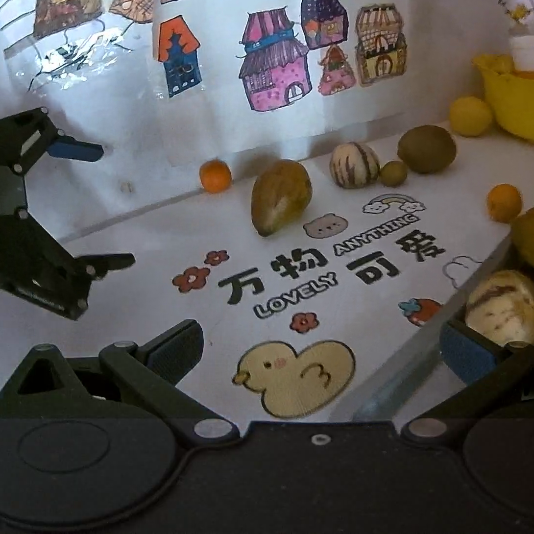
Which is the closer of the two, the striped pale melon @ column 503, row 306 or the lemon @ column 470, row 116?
Looks like the striped pale melon.

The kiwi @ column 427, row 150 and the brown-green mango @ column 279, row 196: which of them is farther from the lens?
The kiwi is further.

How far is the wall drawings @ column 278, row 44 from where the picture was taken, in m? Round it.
I'd say 0.36 m.

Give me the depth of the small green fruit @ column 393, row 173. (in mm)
The depth is 370 mm.

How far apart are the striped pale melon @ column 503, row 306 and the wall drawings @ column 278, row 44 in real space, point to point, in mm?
It's about 337 mm.

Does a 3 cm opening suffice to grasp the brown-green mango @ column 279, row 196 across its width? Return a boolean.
False

